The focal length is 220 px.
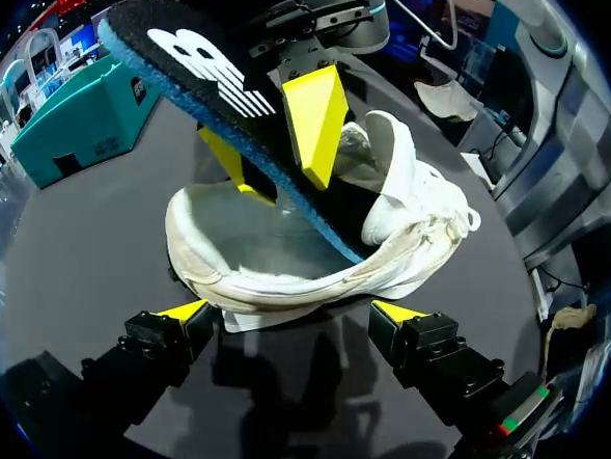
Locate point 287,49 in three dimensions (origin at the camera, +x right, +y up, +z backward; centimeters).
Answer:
(-0.8, 8.5, -7.8)

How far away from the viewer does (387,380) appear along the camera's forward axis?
153 millimetres

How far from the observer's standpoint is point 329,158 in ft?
0.23

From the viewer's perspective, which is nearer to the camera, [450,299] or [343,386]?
[343,386]

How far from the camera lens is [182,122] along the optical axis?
0.973 feet

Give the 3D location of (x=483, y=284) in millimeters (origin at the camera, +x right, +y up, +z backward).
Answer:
(234, -72, -210)

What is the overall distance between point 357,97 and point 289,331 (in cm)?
45.0

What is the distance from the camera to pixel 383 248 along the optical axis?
0.11 metres

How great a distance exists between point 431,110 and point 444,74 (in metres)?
3.26

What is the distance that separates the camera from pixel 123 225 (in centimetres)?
19.4

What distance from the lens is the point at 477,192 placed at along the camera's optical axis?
0.978 feet

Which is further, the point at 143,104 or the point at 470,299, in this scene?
the point at 143,104

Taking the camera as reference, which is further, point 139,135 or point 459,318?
point 139,135

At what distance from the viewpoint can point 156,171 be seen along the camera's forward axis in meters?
0.24

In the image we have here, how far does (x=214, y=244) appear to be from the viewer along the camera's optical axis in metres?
0.10

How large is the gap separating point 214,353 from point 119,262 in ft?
0.47

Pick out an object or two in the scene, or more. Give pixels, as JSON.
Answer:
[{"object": "shoe", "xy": [287, 273]}, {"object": "insole", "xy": [184, 55]}]

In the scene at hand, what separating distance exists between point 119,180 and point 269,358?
302mm
